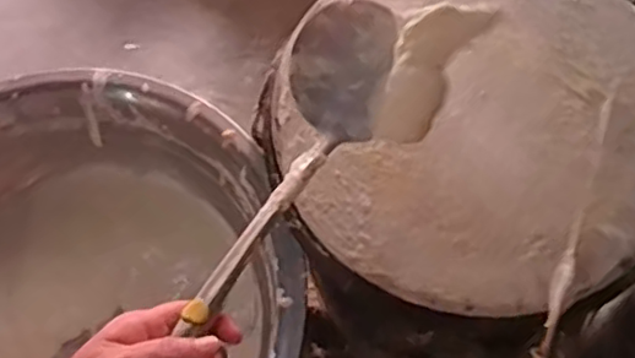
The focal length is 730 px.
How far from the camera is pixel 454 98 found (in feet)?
2.25

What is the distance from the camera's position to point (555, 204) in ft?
2.15

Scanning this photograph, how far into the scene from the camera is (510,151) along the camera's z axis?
66.9 centimetres

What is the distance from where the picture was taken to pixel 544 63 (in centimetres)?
70.9

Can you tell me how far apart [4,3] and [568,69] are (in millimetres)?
1642

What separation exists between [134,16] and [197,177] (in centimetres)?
96.8

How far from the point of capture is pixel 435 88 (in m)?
0.47

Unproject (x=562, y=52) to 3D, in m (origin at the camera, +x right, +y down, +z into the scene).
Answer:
(0.241, -0.125, 0.717)

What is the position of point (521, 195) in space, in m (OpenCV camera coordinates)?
(0.186, 0.015, 0.658)

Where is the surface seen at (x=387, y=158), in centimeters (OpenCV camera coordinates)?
(6.6, -1.9, 68.1)

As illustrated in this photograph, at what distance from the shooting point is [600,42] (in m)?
0.72

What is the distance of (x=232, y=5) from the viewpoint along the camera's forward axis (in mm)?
1843

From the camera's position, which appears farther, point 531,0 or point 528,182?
point 531,0

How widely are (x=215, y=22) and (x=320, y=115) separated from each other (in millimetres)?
1354

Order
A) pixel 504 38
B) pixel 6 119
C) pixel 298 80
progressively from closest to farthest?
pixel 298 80 → pixel 504 38 → pixel 6 119

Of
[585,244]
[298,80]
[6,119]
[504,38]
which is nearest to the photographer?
[298,80]

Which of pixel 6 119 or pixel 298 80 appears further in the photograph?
pixel 6 119

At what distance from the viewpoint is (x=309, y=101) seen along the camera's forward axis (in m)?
0.55

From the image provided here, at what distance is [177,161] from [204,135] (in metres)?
0.12

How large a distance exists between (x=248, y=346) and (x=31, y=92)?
41.2 cm

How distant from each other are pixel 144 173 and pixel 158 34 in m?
0.90

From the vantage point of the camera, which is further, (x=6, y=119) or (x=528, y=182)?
(x=6, y=119)

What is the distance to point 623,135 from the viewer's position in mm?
690
